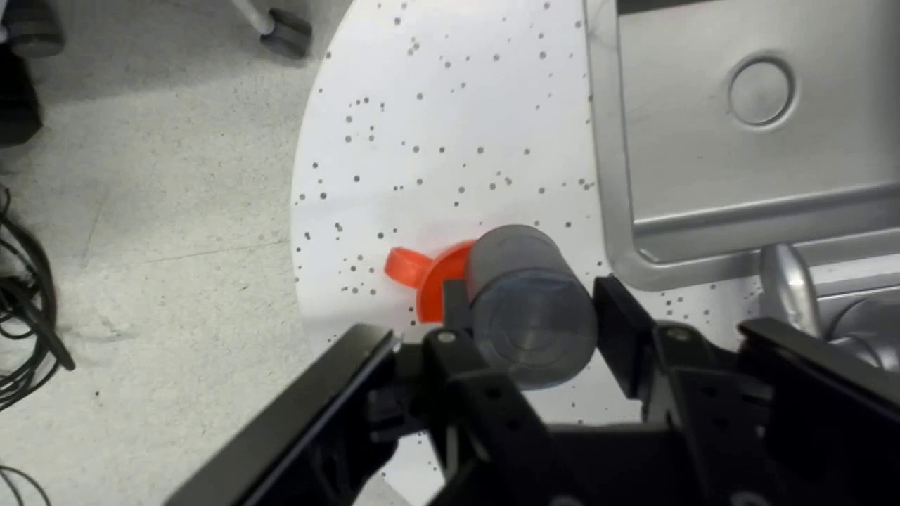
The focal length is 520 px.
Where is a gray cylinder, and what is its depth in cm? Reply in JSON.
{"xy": [532, 306], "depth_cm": 15.1}
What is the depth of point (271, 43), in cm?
71.9
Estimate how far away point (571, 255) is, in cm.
26.6
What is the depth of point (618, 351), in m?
0.14
